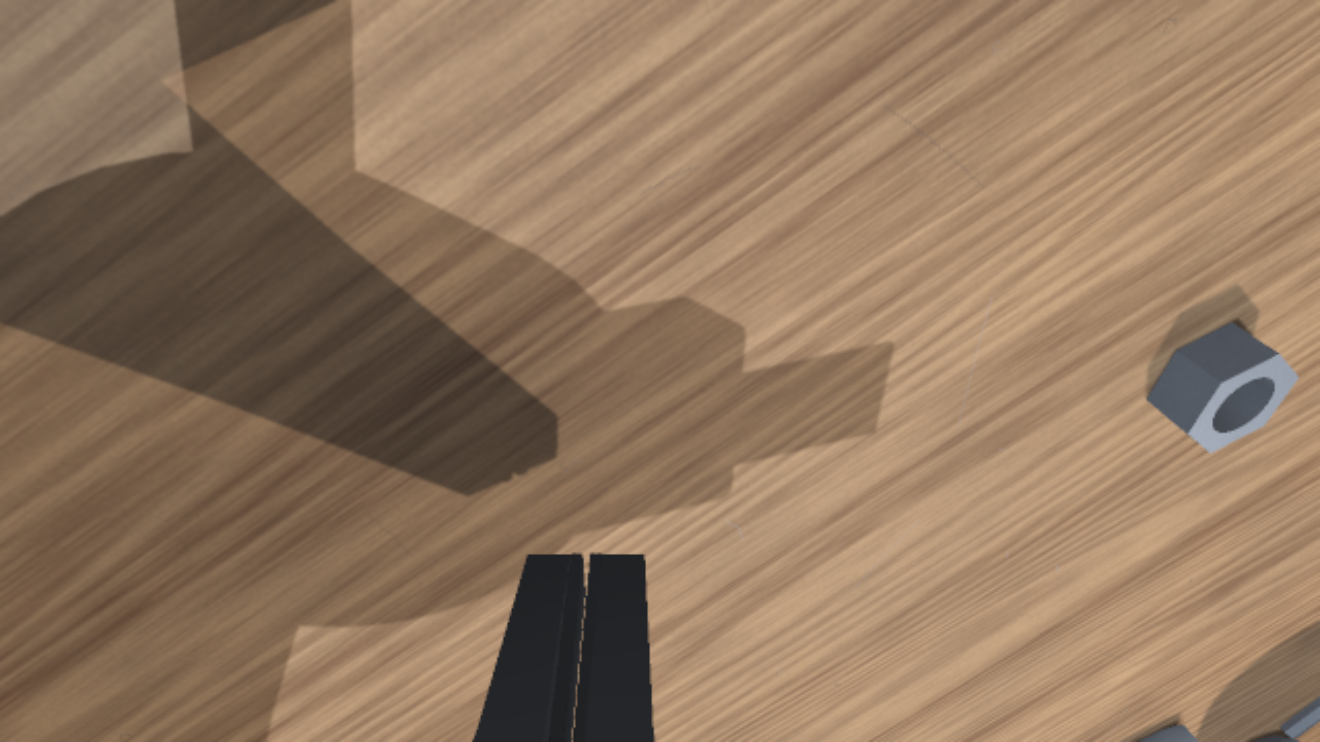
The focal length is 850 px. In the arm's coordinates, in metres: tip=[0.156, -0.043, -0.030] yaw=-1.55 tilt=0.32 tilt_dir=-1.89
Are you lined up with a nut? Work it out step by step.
Nut: pixel (1215, 376)
Where the gripper would land: (566, 503)
Gap right in the image: about 0.112 m
Gap up in the image: about 0.003 m
Image right, in the arm's axes = (cos(yaw), sin(yaw)) = (cos(-1.55), sin(-1.55)) = (0.021, -1.000)
Image up, in the arm's axes = (-sin(yaw), cos(yaw)) = (1.000, 0.021)
Move = gap right * image right + gap up * image up = 0.112 * (0.021, -1.000) + 0.003 * (1.000, 0.021) = (0.005, -0.112) m
New position = tip + move = (0.156, -0.043) + (0.005, -0.112) = (0.161, -0.155) m
Distance to move = sqrt(0.005^2 + (-0.112)^2) = 0.112 m
Lined up (within 0.02 m)? 0.112 >= 0.02, so no
